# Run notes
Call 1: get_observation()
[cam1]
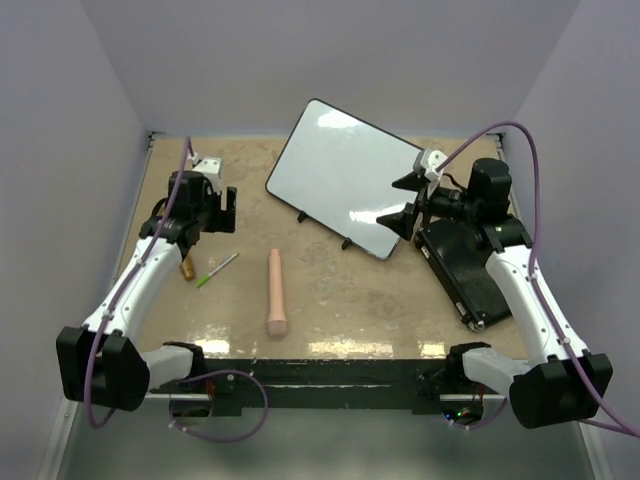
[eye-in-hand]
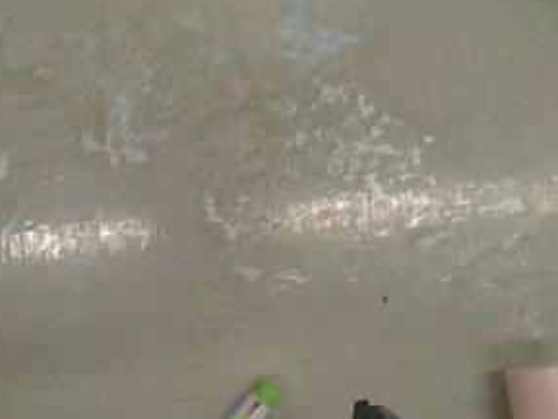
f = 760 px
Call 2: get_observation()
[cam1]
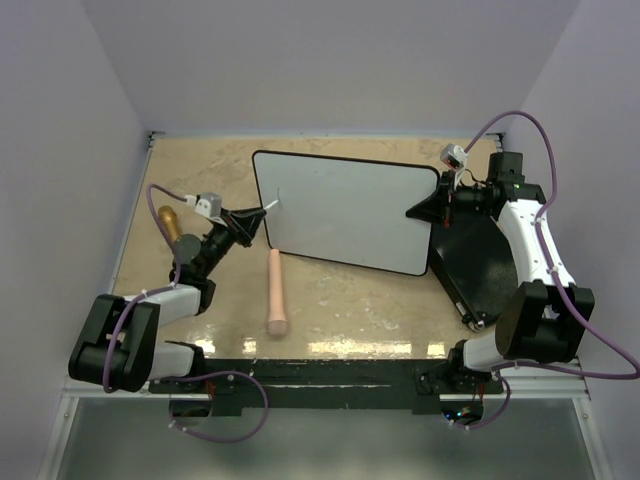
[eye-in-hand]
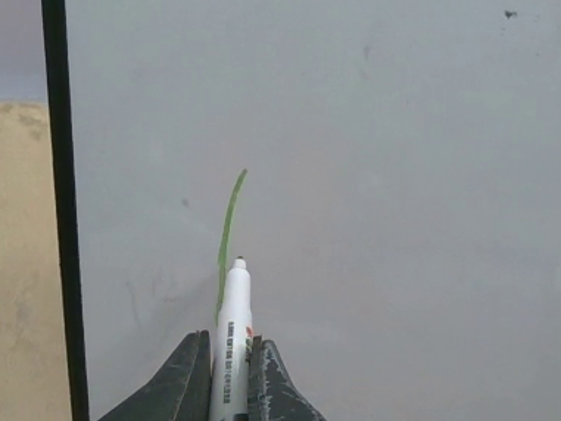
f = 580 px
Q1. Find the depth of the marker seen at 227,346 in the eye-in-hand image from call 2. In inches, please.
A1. 4.9 inches.

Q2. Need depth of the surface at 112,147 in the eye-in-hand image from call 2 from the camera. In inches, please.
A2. 6.5 inches.

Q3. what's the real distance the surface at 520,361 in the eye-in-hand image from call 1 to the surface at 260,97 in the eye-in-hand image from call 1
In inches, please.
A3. 5.7 inches.

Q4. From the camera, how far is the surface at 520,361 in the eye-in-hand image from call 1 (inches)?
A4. 11.8 inches.

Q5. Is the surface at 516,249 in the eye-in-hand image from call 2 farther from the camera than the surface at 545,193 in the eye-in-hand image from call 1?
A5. No.

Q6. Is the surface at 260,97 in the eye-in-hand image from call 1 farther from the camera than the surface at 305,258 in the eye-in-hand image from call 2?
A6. Yes.

